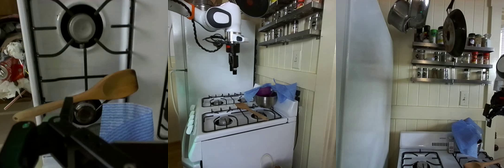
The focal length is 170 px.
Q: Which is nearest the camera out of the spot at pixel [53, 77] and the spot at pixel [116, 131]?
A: The spot at pixel [116, 131].
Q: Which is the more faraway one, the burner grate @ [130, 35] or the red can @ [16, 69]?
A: The red can.
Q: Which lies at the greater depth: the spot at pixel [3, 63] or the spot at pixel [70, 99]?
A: The spot at pixel [3, 63].
